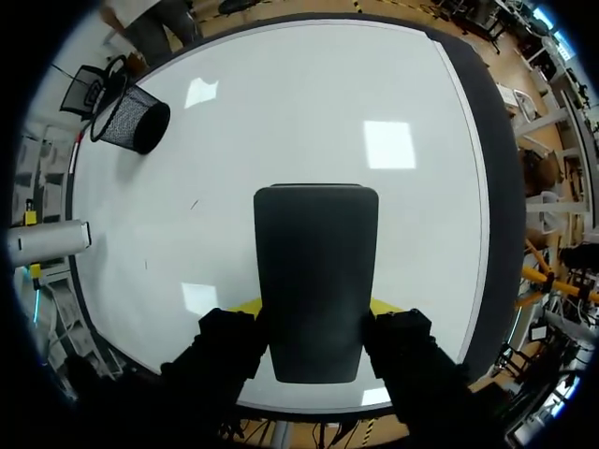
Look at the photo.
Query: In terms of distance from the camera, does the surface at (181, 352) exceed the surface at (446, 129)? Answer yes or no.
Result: yes
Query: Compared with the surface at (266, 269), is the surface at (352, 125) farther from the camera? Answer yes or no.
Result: yes
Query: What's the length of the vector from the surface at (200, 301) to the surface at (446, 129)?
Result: 14.0 in
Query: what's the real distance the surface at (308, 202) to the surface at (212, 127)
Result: 7.4 in
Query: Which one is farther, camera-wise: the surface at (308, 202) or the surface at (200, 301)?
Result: the surface at (200, 301)
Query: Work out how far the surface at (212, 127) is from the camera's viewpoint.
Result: 7.3 in
